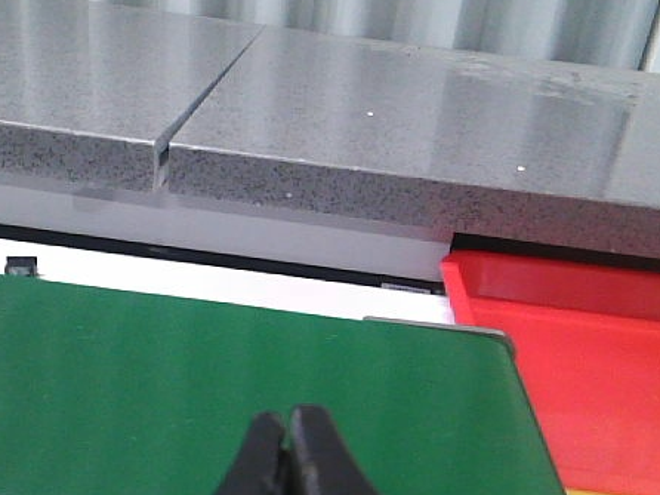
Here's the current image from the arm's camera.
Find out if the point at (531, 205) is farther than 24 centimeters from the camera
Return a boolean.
True
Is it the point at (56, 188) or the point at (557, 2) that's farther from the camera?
The point at (557, 2).
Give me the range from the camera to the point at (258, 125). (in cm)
Approximately 59.7 centimeters.
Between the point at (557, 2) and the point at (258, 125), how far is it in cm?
Approximately 63.0 centimeters.
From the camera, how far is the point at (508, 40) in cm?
Approximately 108.7 centimeters.
